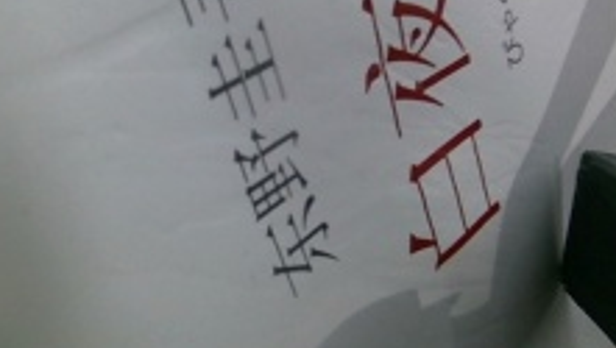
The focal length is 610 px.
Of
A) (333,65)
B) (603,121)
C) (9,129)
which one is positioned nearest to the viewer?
(9,129)

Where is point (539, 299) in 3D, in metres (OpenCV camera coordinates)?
(0.031, 0.017, 0.087)

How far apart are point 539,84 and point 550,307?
31mm

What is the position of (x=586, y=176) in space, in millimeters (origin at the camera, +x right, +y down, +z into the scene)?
(36, 0, 83)

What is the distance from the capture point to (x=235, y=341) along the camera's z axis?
0.062m

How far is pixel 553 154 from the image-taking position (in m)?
0.087

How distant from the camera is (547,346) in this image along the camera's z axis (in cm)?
8.9

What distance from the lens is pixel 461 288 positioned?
0.076 meters

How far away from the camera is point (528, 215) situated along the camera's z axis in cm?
8.4

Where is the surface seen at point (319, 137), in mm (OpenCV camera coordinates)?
(1, -4, 66)

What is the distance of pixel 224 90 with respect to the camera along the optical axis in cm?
6.0

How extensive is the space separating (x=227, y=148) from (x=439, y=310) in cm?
3.3

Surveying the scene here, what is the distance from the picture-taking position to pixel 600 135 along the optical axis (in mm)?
94

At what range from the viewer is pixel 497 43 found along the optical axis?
7.7 centimetres

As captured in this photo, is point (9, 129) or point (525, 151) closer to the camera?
point (9, 129)

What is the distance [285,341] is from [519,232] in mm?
36

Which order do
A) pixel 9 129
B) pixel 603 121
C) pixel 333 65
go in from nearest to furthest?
pixel 9 129
pixel 333 65
pixel 603 121

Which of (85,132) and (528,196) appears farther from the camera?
(528,196)

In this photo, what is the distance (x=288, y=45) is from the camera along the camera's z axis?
0.064 meters

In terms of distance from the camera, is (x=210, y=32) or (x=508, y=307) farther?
(x=508, y=307)

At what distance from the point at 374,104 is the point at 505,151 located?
20mm

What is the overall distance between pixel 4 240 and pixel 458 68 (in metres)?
0.052
